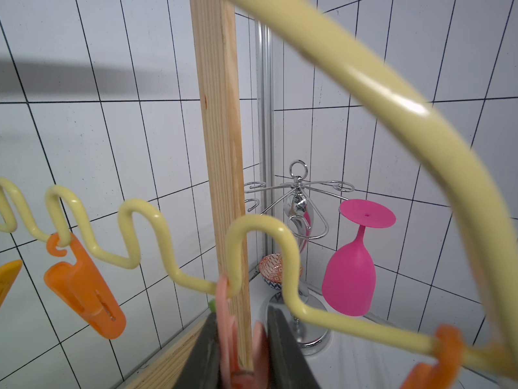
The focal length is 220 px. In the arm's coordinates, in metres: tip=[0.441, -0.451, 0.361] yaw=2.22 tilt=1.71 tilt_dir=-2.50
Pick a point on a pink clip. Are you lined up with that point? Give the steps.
Pink clip: at (226, 320)
Spot straight below the gripper: (240, 319)
Error right in the image: about -0.003 m
Error up in the image: about -0.018 m
Image right, in the arm's axes = (cos(yaw), sin(yaw)) = (cos(2.22), sin(2.22)) = (-0.605, 0.797)
Image up, in the arm's axes = (-sin(yaw), cos(yaw)) = (-0.797, -0.605)
Move = error right * image right + error up * image up = -0.003 * (-0.605, 0.797) + (-0.018) * (-0.797, -0.605) = (0.016, 0.008) m
New position = tip + move = (0.441, -0.451) + (0.016, 0.008) = (0.457, -0.443) m
Length of the move = sqrt(0.016^2 + 0.008^2) = 0.018 m
Lined up (within 0.02 m)? 0.018 < 0.02, so yes
